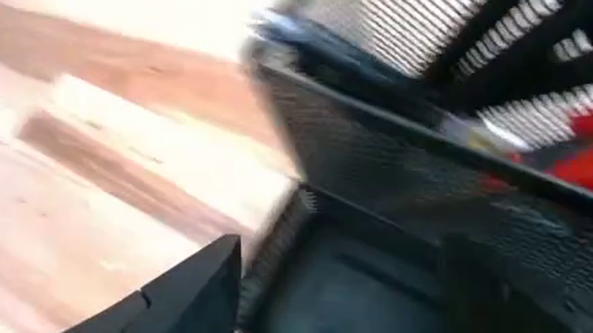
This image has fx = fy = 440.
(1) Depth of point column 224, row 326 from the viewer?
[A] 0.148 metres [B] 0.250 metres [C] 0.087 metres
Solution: [C]
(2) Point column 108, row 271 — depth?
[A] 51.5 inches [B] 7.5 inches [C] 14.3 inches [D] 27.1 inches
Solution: [B]
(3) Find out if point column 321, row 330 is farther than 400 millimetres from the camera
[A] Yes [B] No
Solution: [B]
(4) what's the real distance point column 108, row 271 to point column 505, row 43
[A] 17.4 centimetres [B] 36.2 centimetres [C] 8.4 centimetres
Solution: [A]
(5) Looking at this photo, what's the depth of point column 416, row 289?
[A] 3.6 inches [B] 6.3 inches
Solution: [B]
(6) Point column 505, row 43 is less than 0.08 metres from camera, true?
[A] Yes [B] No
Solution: [B]
